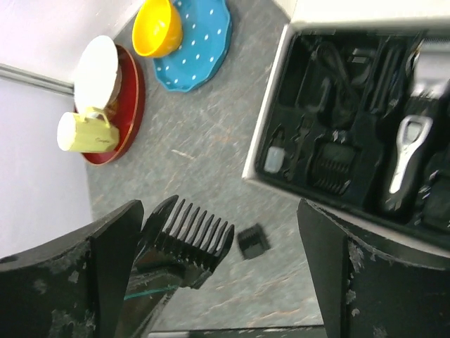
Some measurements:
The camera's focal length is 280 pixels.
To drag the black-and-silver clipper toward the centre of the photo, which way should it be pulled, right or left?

Left

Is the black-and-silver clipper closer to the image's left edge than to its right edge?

No

